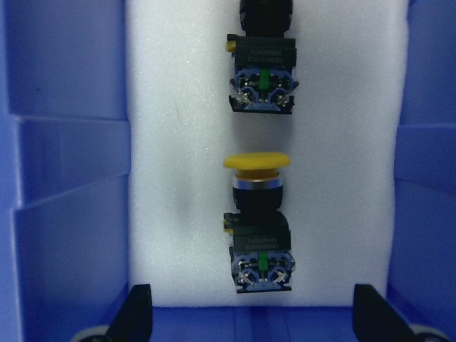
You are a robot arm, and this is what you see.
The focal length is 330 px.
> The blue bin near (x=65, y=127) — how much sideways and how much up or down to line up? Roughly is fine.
Shift it 8 cm left and 8 cm up.
